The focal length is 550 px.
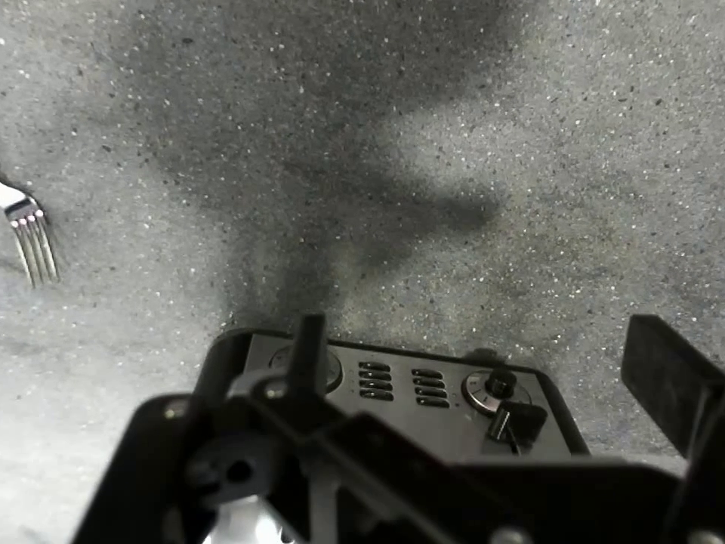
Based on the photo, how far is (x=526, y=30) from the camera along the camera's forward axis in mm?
325

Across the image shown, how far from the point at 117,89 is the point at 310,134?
4.64 inches

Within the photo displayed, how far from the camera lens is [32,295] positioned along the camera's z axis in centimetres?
40.5

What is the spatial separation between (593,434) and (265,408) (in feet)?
1.505

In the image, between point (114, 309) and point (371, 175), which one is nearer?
point (371, 175)

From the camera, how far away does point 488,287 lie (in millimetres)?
411

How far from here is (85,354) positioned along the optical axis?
43.2 cm

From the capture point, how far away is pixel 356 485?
0.085 meters

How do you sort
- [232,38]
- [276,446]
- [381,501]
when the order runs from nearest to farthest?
[381,501], [276,446], [232,38]

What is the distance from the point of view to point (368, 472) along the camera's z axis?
0.277 ft

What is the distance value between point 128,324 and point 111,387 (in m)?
0.068

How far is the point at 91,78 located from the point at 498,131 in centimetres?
25.1

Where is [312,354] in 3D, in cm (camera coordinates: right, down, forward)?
(-1.2, 2.0, 13.2)

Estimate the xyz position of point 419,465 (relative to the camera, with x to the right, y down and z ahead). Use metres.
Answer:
(0.009, 0.030, 0.086)

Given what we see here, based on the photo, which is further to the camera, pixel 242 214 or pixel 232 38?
pixel 242 214

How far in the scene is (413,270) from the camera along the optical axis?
0.401 metres

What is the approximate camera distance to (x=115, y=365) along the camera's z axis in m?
0.438
